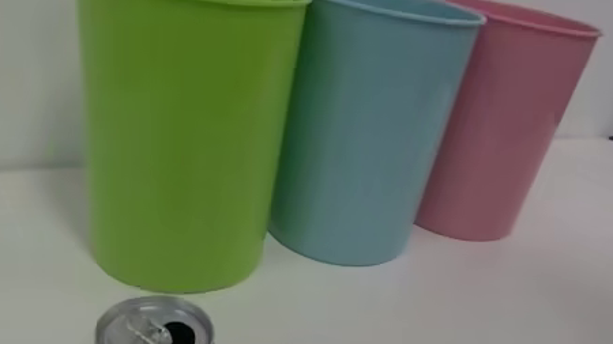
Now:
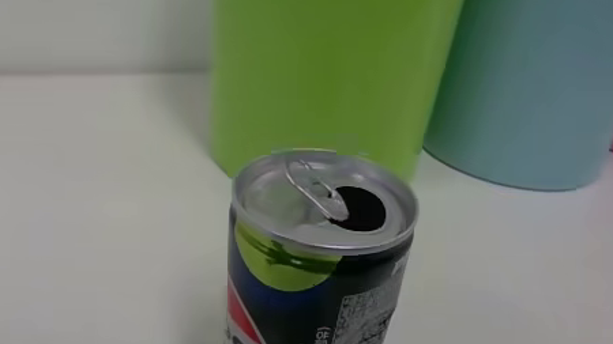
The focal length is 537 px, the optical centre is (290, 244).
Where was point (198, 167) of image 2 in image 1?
[79, 264]
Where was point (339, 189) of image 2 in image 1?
[167, 325]
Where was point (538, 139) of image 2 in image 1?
[350, 228]
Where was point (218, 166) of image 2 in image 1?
[97, 261]
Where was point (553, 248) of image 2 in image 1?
[360, 315]
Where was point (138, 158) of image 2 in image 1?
[26, 258]
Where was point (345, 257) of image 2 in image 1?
out of view
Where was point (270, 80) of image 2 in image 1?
[133, 204]
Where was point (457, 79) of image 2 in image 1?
[288, 183]
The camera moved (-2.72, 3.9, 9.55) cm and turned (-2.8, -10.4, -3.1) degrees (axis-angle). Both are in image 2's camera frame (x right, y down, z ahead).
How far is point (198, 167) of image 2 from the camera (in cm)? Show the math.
In image 1: (79, 264)
Lens distortion: small
Corrected for the turn = (79, 264) rotated by (2.8, 10.4, 3.1) degrees = (185, 229)
Parallax in y = 229 - 167 = 62 px
Pixels from centre = 229 - 244 = -15 px
Depth = (focal length * move down - pixels from centre * move ahead) / parallax = (537 * 3.9 - (-15) * 9.55) / 62 = (2094.3 - (-143.25)) / 62 = 2237.55 / 62 = 36.1 cm
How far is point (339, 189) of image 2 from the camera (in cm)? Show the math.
In image 1: (167, 325)
Lens distortion: small
Corrected for the turn = (167, 325) rotated by (2.8, 10.4, 3.1) degrees = (264, 293)
Parallax in y = 293 - 189 = 104 px
Pixels from centre = 293 - 244 = 49 px
Depth = (focal length * move down - pixels from centre * move ahead) / parallax = (537 * 3.9 - 49 * 9.55) / 104 = (2094.3 - 467.95) / 104 = 1626.35 / 104 = 15.6 cm
